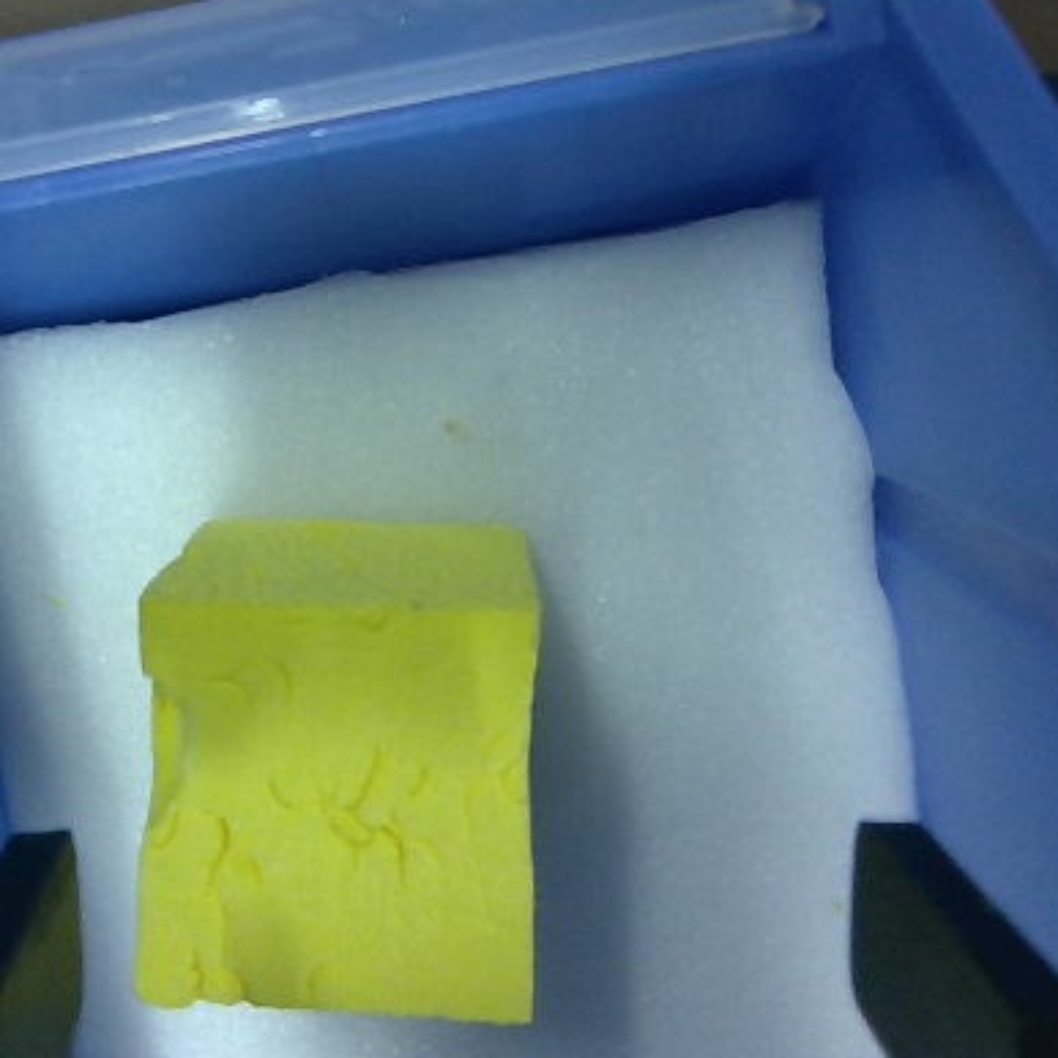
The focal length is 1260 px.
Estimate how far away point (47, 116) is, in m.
0.21
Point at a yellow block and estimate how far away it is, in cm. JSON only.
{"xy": [340, 668], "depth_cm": 19.4}
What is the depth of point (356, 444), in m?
0.23
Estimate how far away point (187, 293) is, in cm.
23.6
